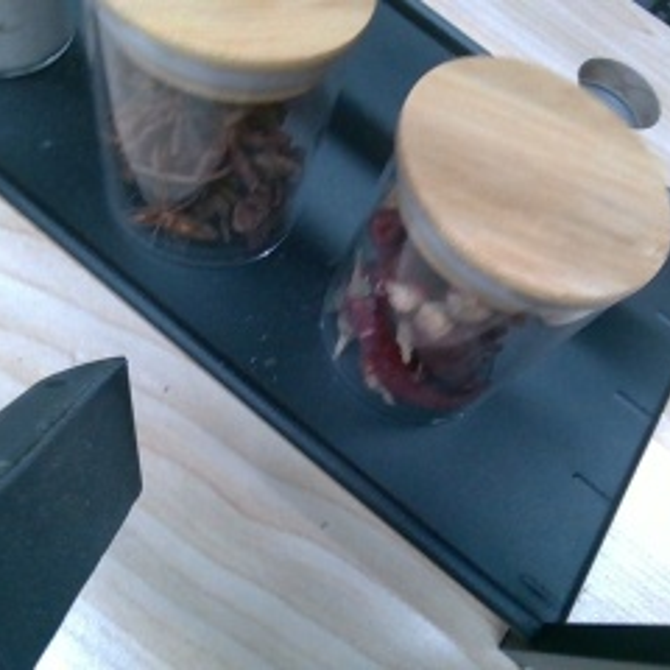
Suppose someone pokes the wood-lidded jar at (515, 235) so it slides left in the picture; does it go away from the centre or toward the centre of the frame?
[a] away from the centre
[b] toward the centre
[b] toward the centre
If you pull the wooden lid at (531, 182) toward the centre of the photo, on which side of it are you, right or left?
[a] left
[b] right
[a] left
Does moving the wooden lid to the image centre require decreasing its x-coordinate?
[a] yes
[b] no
[a] yes
